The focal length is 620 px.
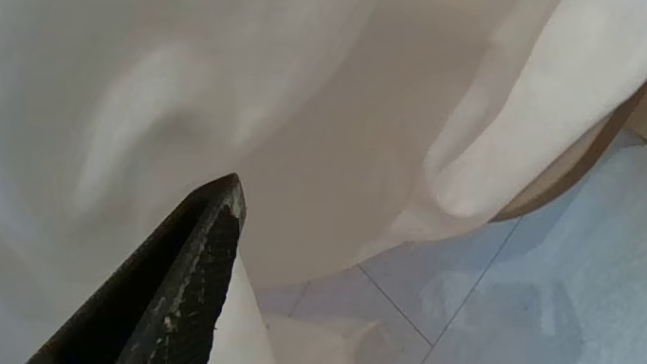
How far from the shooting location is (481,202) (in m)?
0.26

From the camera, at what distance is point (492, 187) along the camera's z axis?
26.0 centimetres

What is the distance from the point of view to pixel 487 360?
0.60m

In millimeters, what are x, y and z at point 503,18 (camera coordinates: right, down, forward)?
(65, -59, 217)

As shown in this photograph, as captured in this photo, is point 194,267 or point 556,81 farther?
point 556,81

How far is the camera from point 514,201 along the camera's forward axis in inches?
11.12

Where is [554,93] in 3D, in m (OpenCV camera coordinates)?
(0.094, -0.036, 0.243)

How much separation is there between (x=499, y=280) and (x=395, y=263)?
5.23 inches

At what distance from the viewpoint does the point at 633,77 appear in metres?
0.24

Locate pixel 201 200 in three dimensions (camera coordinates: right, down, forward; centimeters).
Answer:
(-2.1, 0.3, 11.5)

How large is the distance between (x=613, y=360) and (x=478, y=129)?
382mm

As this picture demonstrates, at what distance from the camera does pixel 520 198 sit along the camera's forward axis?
281mm

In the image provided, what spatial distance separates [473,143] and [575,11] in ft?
0.21

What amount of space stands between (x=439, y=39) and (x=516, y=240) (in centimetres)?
42.2

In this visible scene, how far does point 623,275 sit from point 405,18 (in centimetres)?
42.4

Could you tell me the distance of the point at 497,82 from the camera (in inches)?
9.26

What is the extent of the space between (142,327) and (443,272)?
579 mm

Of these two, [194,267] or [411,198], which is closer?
[194,267]

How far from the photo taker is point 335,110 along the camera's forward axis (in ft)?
0.69

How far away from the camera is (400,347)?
2.195ft
